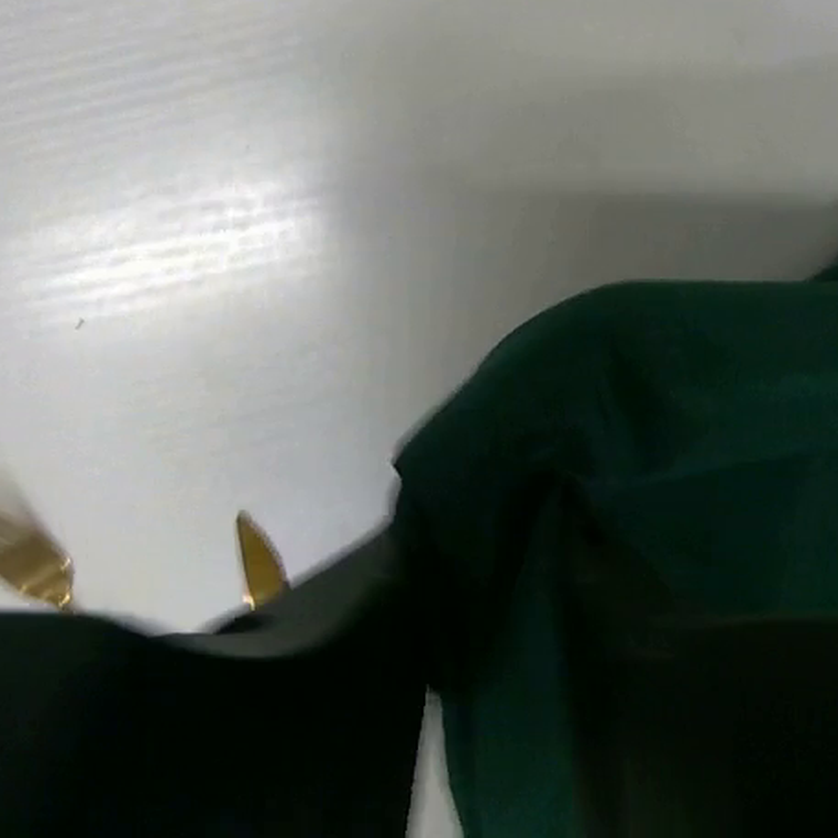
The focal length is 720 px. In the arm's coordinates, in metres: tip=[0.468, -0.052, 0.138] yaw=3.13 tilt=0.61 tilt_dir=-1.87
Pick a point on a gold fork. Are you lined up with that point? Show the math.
Gold fork: pixel (0, 543)
Where the gripper would land if it went straight down: (449, 355)
Gap right in the image ≈ -0.161 m
Gap up in the image ≈ -0.062 m
Image right, in the arm's axes = (cos(yaw), sin(yaw)) = (cos(3.13), sin(3.13)) = (-1.000, 0.012)
Image up, in the arm's axes = (-sin(yaw), cos(yaw)) = (-0.012, -1.000)
Move = gap right * image right + gap up * image up = -0.161 * (-1.000, 0.012) + (-0.062) * (-0.012, -1.000) = (0.162, 0.060) m
New position = tip + move = (0.468, -0.052) + (0.162, 0.060) = (0.630, 0.008) m
Distance to move = sqrt(0.162^2 + 0.060^2) = 0.173 m
Lined up (within 0.02 m)? 0.173 >= 0.02, so no
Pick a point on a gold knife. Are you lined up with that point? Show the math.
Gold knife: pixel (264, 576)
Where the gripper would land if it went straight down: (449, 355)
Gap right in the image ≈ -0.074 m
Gap up in the image ≈ -0.086 m
Image right, in the arm's axes = (cos(yaw), sin(yaw)) = (cos(3.13), sin(3.13)) = (-1.000, 0.012)
Image up, in the arm's axes = (-sin(yaw), cos(yaw)) = (-0.012, -1.000)
Move = gap right * image right + gap up * image up = -0.074 * (-1.000, 0.012) + (-0.086) * (-0.012, -1.000) = (0.075, 0.085) m
New position = tip + move = (0.468, -0.052) + (0.075, 0.085) = (0.543, 0.033) m
Distance to move = sqrt(0.075^2 + 0.085^2) = 0.113 m
Lined up (within 0.02 m)? 0.113 >= 0.02, so no
